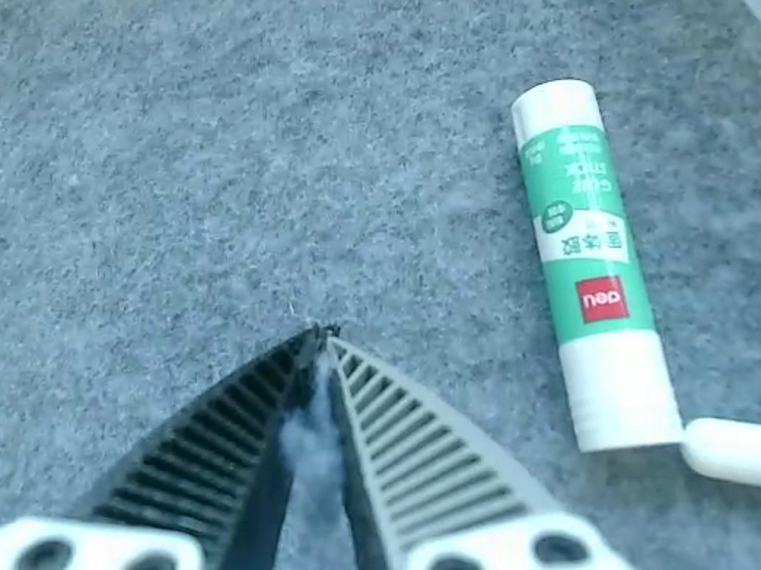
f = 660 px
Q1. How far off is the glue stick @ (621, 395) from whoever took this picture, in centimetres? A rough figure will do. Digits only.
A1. 13

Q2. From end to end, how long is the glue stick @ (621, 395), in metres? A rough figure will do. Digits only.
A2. 0.08

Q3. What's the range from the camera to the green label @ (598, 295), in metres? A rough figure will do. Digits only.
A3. 0.13

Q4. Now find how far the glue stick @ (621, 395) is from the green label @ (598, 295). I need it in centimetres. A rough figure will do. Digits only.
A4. 2

